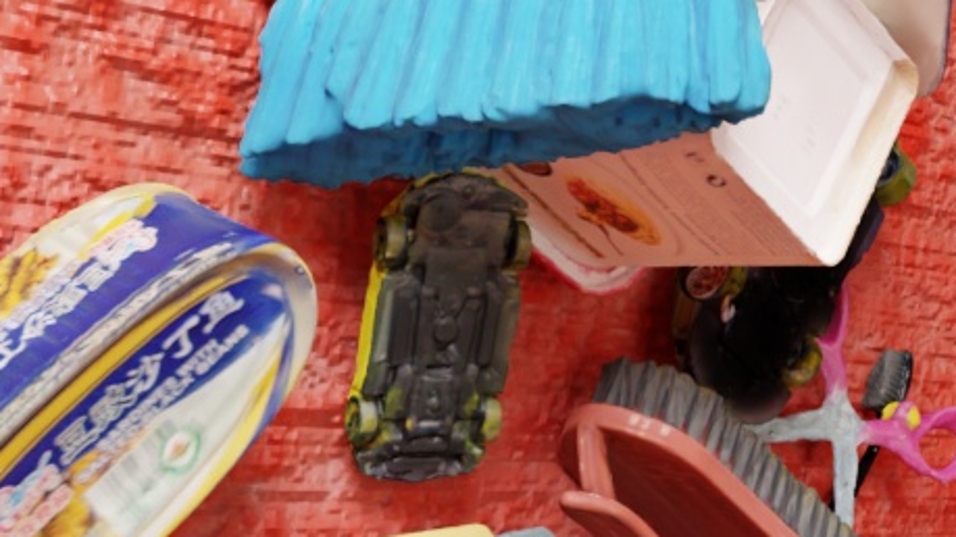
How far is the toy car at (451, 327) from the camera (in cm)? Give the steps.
Edge pixels: (467, 172), (411, 482)
Actual size ≈ 9.9 cm
Size in the image = √((467 - 411)² + (482 - 172)²) = 315 px
Focal length ≈ 1910 px
Distance = focal length · actual size / size in the image = 1910 · 9.9 / 315 = 60.0 cm
